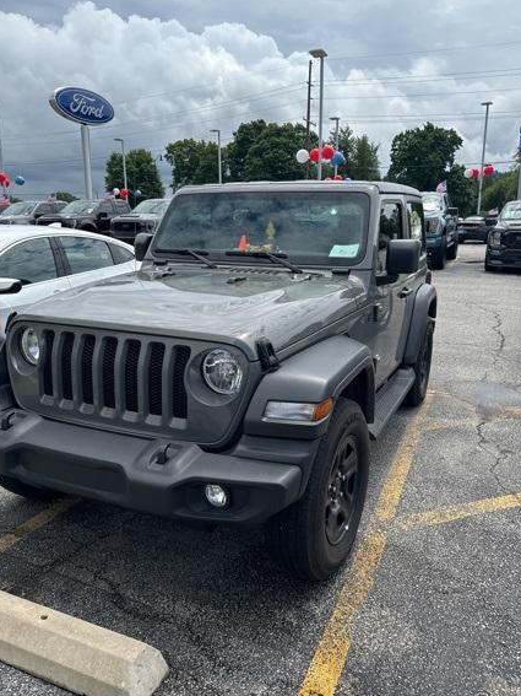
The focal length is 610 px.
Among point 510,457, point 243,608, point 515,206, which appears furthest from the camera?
point 515,206

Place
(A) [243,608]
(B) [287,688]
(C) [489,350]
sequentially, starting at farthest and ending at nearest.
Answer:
(C) [489,350], (A) [243,608], (B) [287,688]

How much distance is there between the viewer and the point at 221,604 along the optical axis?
109 inches

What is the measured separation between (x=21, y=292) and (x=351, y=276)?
3.12 metres

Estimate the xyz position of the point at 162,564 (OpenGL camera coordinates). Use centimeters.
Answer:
(-50, -110, -308)

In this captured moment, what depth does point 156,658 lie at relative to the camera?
2.25 meters

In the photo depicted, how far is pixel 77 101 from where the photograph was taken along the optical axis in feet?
77.1

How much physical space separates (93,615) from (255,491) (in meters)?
1.06

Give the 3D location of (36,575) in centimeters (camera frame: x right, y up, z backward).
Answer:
(-111, -112, -297)

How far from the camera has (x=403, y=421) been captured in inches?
206

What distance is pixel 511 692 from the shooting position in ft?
7.47

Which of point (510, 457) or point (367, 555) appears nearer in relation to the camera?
point (367, 555)

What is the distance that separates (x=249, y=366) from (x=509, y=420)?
3.66 meters

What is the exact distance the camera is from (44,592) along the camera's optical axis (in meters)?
2.83

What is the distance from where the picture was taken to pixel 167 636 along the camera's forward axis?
2562mm

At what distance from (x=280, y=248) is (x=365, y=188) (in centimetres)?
67

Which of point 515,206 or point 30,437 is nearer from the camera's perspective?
point 30,437

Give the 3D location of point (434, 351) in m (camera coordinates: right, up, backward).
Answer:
(2.20, -0.05, -7.73)

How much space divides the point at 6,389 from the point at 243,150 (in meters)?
76.1

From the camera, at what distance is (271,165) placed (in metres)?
67.8

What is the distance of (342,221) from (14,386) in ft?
7.07

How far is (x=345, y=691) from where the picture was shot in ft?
7.44
